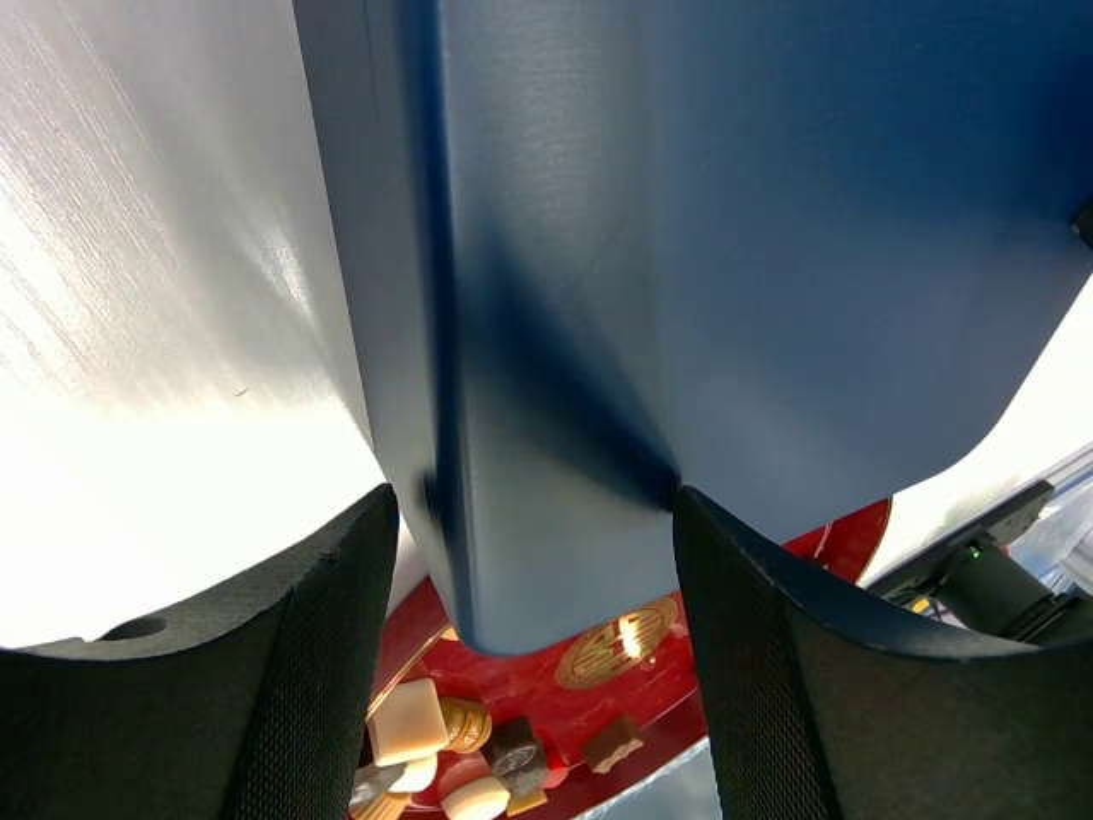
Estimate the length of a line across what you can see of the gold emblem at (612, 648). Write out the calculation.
True size ≈ 6.9 cm
Edges: (557, 676), (675, 617)
Apparent size = √((675 - 557)² + (676 - 617)²) = 132 px
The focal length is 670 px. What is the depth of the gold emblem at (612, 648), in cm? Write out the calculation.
Distance = focal length × true size / apparent size = 670 × 6.9 / 132 = 35.0 cm
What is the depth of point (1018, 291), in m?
0.164
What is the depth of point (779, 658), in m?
0.081
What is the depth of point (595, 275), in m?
0.099
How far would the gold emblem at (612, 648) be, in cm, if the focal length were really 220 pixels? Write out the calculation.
Distance = focal length × true size / apparent size = 220 × 6.9 / 132 = 11.5 cm
